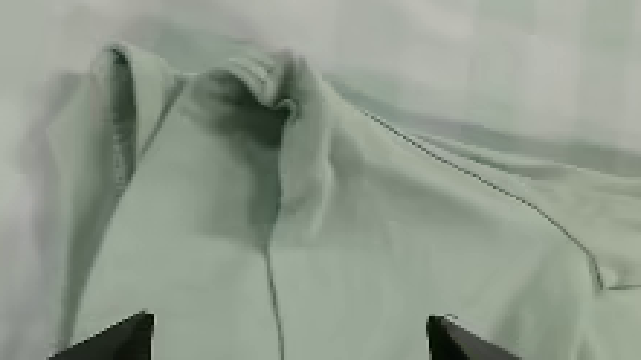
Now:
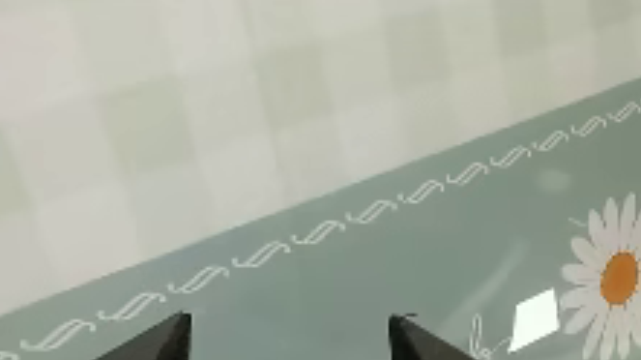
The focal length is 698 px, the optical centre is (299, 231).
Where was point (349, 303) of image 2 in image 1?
out of view
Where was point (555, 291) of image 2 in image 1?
out of view
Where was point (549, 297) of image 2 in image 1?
out of view
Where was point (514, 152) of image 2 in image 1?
out of view
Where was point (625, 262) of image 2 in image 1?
out of view
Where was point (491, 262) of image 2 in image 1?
out of view
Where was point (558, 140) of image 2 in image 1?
out of view
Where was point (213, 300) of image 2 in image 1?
out of view
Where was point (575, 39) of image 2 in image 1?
out of view
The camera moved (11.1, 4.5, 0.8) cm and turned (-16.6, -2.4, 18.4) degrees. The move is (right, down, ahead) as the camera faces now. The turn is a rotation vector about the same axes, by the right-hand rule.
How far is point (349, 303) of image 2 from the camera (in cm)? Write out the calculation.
Match in image 1: out of view, so can't triangulate
Estimated depth ≈ 37.9 cm
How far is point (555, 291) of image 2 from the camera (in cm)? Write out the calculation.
Match in image 1: out of view, so can't triangulate
Estimated depth ≈ 45.6 cm
